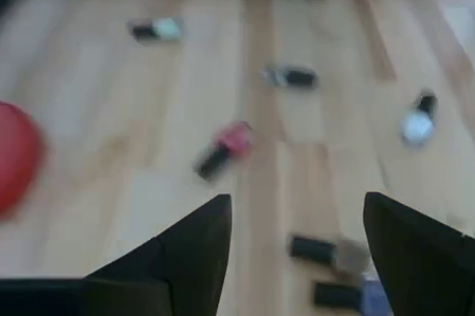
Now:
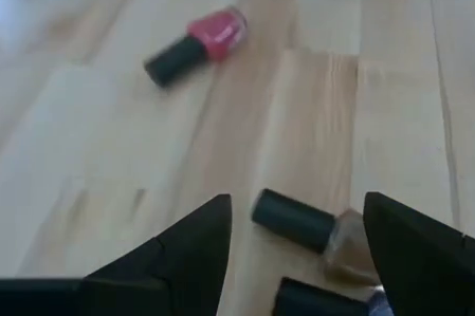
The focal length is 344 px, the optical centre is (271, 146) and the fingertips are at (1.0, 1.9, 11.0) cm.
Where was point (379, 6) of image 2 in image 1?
[332, 104]
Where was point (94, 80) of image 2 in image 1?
[157, 180]
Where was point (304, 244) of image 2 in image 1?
[321, 260]
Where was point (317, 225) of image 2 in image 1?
[327, 248]
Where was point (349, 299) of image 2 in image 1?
[351, 286]
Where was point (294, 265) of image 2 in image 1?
[317, 273]
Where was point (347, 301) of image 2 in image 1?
[351, 286]
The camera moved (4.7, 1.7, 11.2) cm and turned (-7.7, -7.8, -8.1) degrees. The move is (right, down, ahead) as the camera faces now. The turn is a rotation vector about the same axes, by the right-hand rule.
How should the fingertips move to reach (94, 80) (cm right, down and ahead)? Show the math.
In image 1: (157, 180)
Lens distortion: small
With the camera's turn undone = (157, 180) rotated by (7.7, 7.8, 8.1) degrees = (207, 121)
Disparity in x = 207 − 94 = 113 px
Pixels from centre = 207 − 271 = -64 px
Depth = (focal length × move right − pixels from centre × move ahead) / disparity = (344 × 4.7 − (-64) × 11.2) / 113 = (1616.8 − (-716.8)) / 113 = 2333.6 / 113 = 20.7 cm
Right of the camera = (x − centre x) × depth / focal length = (94 − 271) × 20.7 / 344 = -10.7 cm
Down from the camera = (y − centre y) × depth / focal length = (80 − 146) × 20.7 / 344 = -4.0 cm
Offset = (right, down, depth) − fingertips = (-10.7, -4.0, 20.7) − (1.0, 1.9, 11.0) = (-11.7, -5.9, 9.7) cm
Would the fingertips close on that exact spot? no
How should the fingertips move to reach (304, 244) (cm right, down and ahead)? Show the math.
In image 1: (321, 260)
Lens distortion: small
With the camera's turn undone = (321, 260) rotated by (7.7, 7.8, 8.1) degrees = (354, 222)
Disparity in x = 354 − 304 = 50 px
Pixels from centre = 354 − 271 = 83 px
Depth = (focal length × move right − pixels from centre × move ahead) / disparity = (344 × 4.7 − 83 × 11.2) / 50 = (1616.8 − 929.6) / 50 = 687.2 / 50 = 13.7 cm
Right of the camera = (x − centre x) × depth / focal length = (304 − 271) × 13.7 / 344 = 1.3 cm
Down from the camera = (y − centre y) × depth / focal length = (244 − 146) × 13.7 / 344 = 3.9 cm
Offset = (right, down, depth) − fingertips = (1.3, 3.9, 13.7) − (1.0, 1.9, 11.0) = (0.3, 2.0, 2.7) cm
Would the fingertips close on that exact spot? no
